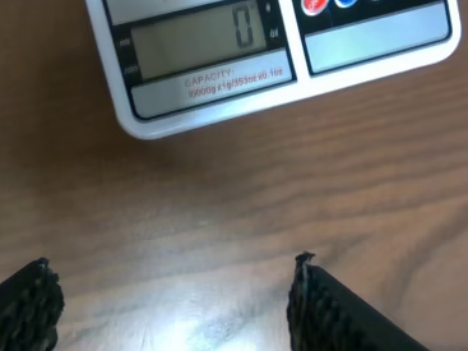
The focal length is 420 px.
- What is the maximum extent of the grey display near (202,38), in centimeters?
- approx. 5.1 cm
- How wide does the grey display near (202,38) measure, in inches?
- approx. 0.8 in
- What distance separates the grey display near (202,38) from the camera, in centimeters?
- approx. 16.1 cm
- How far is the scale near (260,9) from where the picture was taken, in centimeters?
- approx. 16.3 cm
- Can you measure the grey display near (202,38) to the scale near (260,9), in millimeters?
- approx. 26 mm
